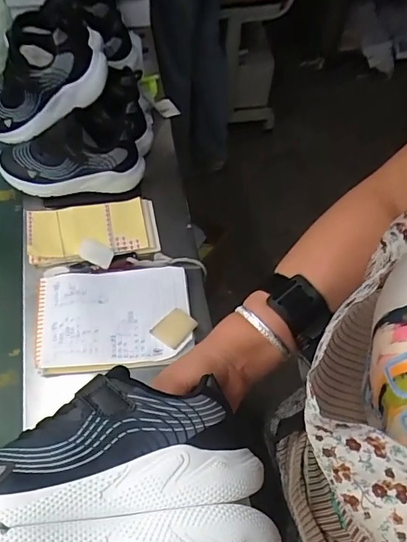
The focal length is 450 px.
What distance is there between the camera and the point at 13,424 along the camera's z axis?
56.0cm

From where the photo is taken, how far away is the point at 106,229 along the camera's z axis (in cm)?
74.5

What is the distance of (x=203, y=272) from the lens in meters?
0.699

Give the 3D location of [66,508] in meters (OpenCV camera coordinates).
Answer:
(-0.082, 0.142, 0.239)

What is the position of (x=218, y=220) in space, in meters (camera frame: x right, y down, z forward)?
(0.039, -0.132, 1.389)

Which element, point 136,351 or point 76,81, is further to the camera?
point 76,81

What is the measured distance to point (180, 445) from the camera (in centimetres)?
26.8

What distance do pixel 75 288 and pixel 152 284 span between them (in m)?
0.111

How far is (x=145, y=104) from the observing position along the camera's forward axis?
863 mm

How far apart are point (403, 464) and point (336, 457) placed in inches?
1.25

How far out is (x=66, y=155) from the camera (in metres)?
0.704

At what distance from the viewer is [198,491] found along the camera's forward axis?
0.833ft

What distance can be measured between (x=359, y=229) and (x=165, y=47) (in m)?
1.015

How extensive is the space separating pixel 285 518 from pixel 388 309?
0.485m

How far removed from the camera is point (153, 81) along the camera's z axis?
2.974 feet

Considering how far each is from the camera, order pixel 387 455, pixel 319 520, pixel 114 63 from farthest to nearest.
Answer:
1. pixel 114 63
2. pixel 319 520
3. pixel 387 455

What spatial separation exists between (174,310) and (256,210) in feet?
3.013

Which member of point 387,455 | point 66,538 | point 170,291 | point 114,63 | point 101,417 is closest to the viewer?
point 387,455

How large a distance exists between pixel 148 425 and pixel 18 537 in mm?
100

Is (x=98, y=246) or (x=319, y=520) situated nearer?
(x=319, y=520)

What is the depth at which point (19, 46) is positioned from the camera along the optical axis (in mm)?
704

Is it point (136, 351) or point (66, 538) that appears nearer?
point (66, 538)

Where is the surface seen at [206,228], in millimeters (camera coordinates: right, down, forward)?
(5, -106, 1349)
